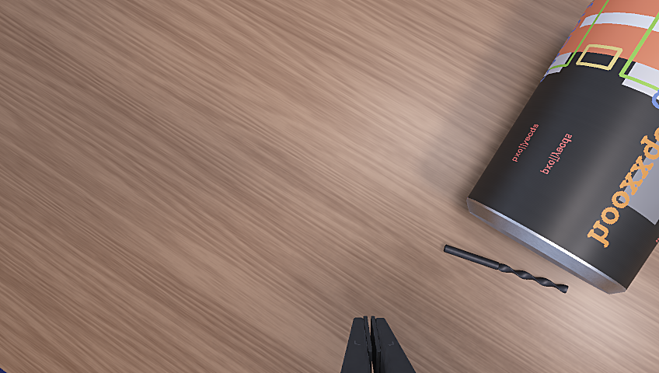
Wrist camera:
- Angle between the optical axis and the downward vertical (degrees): 9
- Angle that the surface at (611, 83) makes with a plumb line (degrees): 63
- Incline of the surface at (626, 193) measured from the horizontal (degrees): 11
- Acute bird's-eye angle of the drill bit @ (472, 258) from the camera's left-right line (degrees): 18
